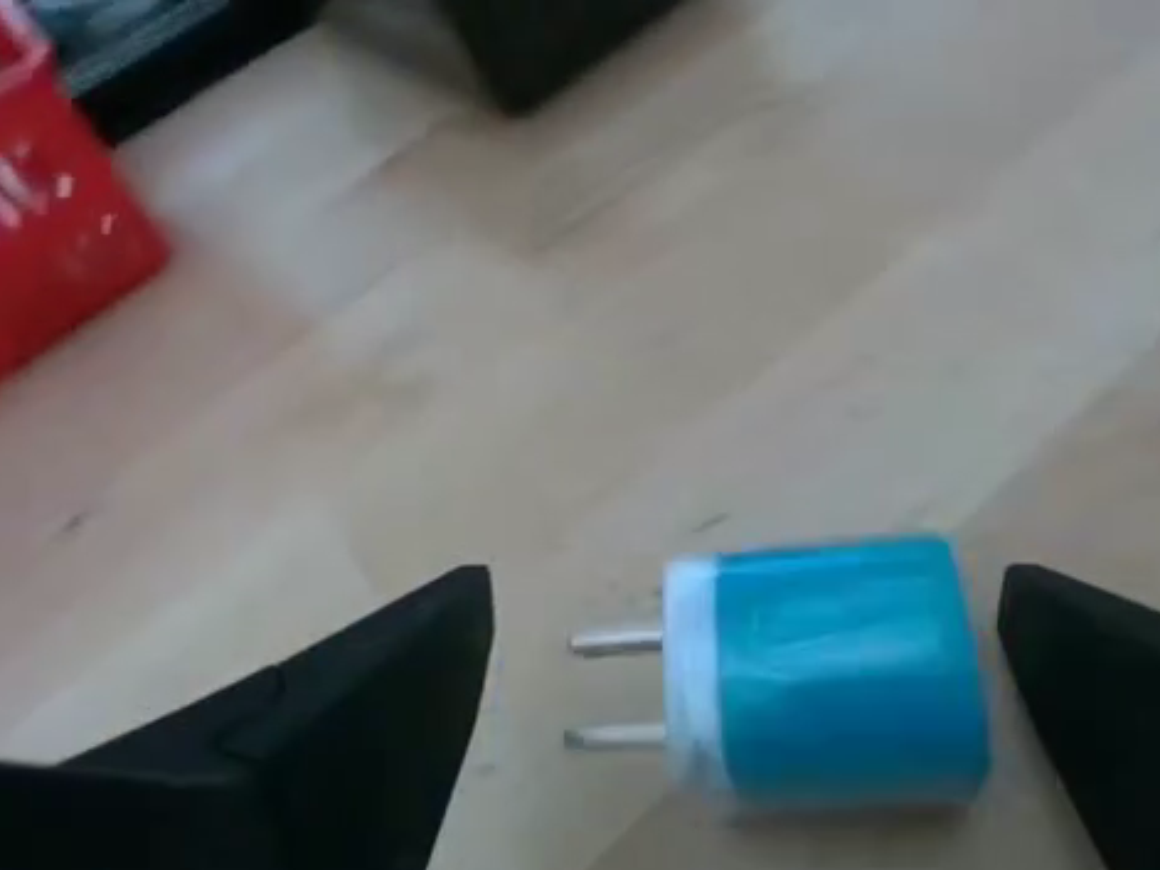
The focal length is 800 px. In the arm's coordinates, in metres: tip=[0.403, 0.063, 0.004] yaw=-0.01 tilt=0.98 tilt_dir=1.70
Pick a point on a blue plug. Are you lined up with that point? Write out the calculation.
Blue plug: pixel (823, 671)
Going straight down, the gripper lands at: (742, 591)
Error right in the picture ≈ 0.010 m
Error up in the picture ≈ -0.017 m
Picture right, in the arm's axes = (cos(yaw), sin(yaw)) = (cos(-0.01), sin(-0.01)) = (1.000, -0.010)
Picture up, in the arm's axes = (-sin(yaw), cos(yaw)) = (0.010, 1.000)
Move = error right * picture right + error up * picture up = 0.010 * (1.000, -0.010) + (-0.017) * (0.010, 1.000) = (0.010, -0.017) m
Goal = tip + move = (0.403, 0.063) + (0.010, -0.017) = (0.413, 0.046) m
Length of the move = sqrt(0.010^2 + (-0.017)^2) = 0.01972 m
Lined up (within 0.02 m)? 0.01972 < 0.02, so yes
